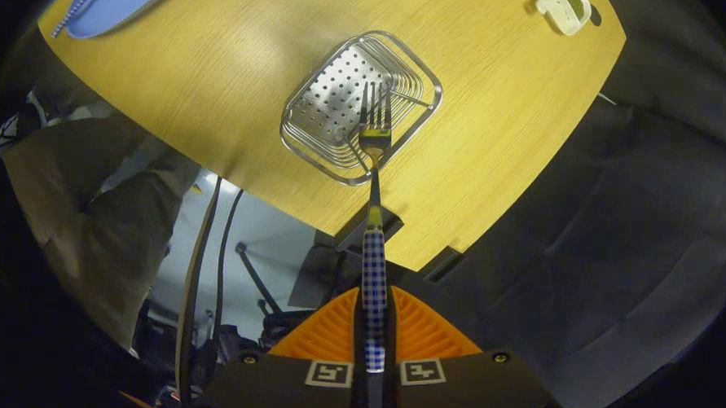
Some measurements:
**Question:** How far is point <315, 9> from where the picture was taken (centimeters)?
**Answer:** 17.8 centimeters

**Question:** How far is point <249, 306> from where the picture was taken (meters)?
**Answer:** 1.361 meters

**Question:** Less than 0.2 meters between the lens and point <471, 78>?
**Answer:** No

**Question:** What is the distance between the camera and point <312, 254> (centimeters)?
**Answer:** 117.6 centimeters

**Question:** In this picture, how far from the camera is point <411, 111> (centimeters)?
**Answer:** 26.2 centimeters

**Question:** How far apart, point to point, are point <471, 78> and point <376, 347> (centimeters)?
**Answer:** 30.3 centimeters

